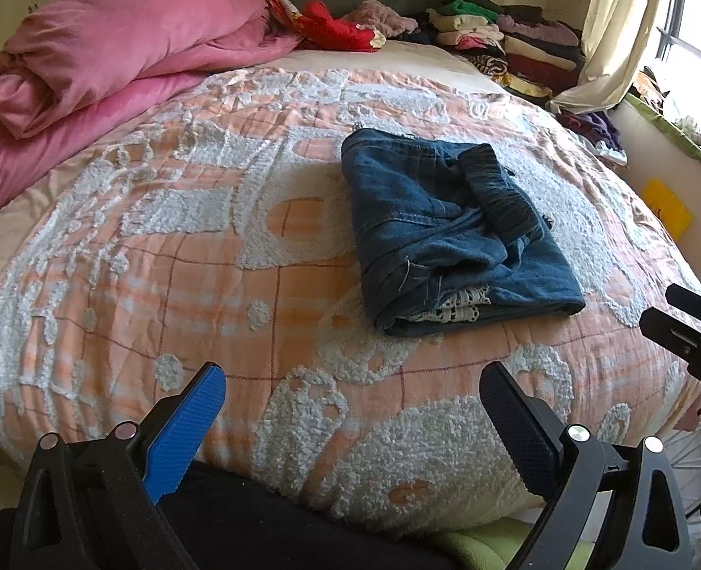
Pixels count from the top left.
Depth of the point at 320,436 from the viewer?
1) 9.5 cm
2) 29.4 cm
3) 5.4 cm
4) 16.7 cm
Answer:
4) 16.7 cm
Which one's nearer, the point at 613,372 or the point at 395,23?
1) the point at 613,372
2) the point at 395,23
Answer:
1) the point at 613,372
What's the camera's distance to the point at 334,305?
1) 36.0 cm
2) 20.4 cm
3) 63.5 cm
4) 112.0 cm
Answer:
2) 20.4 cm
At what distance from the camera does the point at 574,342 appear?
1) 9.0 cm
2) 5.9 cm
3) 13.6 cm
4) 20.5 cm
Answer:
4) 20.5 cm
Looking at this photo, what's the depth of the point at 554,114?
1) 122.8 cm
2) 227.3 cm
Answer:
1) 122.8 cm
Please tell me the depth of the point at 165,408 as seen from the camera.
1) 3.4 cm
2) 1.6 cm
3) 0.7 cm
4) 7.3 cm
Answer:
4) 7.3 cm
